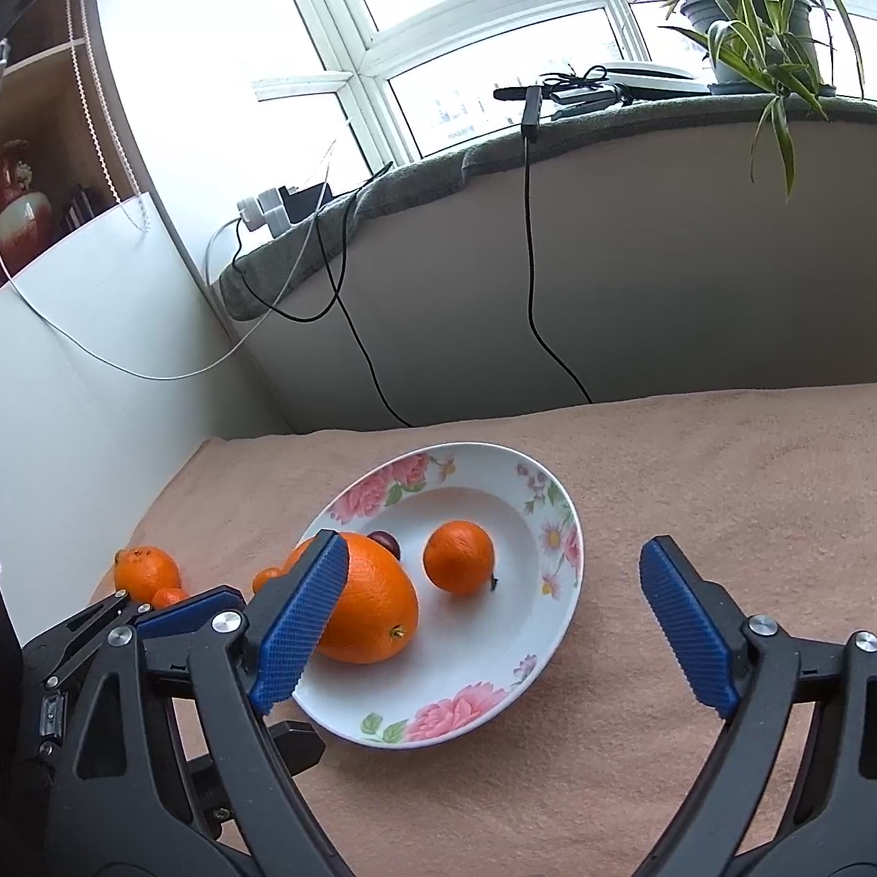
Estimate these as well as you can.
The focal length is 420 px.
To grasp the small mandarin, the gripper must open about 3.5 cm.
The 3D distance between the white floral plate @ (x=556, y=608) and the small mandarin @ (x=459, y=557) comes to 5.4 cm.
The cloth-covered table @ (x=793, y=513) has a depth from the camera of 17.2 cm.
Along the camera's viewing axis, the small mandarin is 18.9 cm out.
